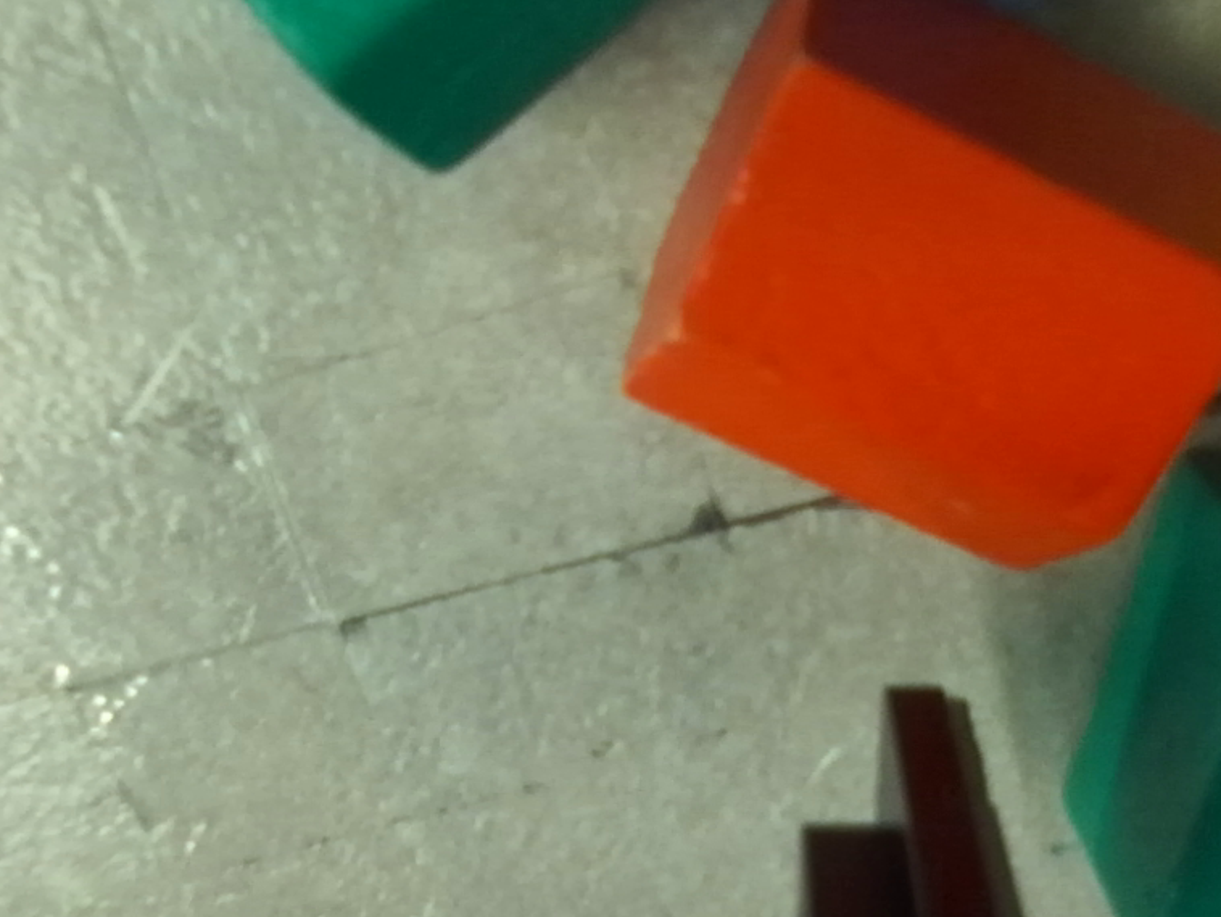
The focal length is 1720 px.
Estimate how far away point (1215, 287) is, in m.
0.128
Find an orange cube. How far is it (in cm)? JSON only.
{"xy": [960, 268], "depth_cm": 12.7}
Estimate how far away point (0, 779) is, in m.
0.184
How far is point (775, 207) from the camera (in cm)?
12.5
